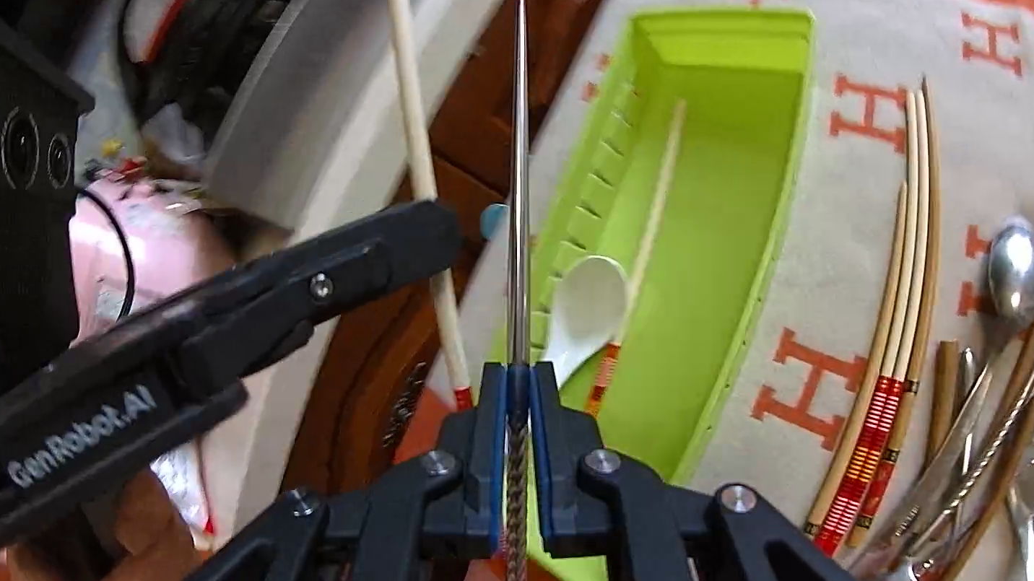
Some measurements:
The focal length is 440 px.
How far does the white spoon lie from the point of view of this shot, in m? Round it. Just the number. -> 0.23
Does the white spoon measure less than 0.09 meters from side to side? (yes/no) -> Yes.
